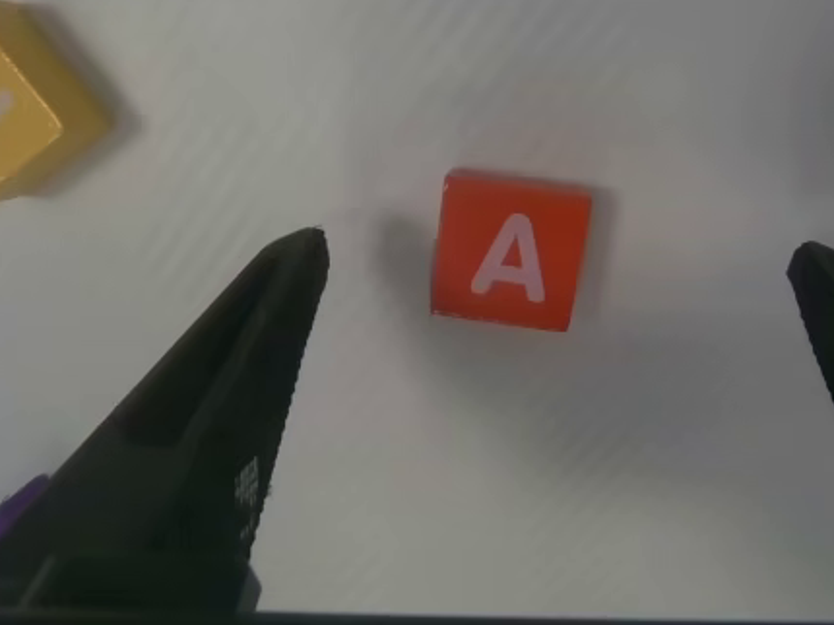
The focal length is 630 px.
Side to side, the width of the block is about 3 centimetres.
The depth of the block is 13 centimetres.
